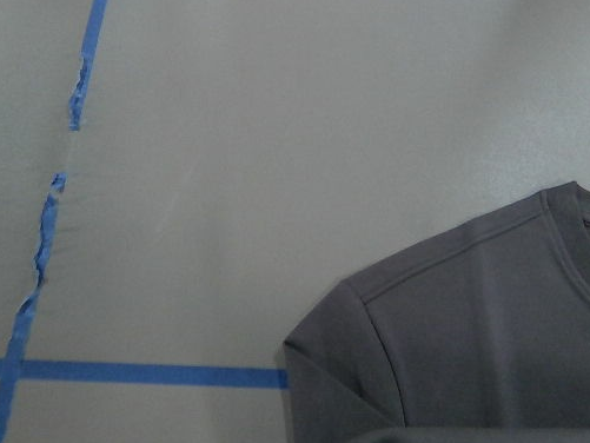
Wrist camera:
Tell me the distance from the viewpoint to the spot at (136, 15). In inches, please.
15.1in from the camera.
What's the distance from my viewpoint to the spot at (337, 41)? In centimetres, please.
Roughly 37.6cm from the viewpoint.
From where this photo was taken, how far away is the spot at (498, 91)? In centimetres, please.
Roughly 36.0cm from the viewpoint.
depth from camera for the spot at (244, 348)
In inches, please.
That's 11.8in.
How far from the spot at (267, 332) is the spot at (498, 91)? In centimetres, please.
My estimate is 21.9cm.
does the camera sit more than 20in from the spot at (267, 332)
Nope
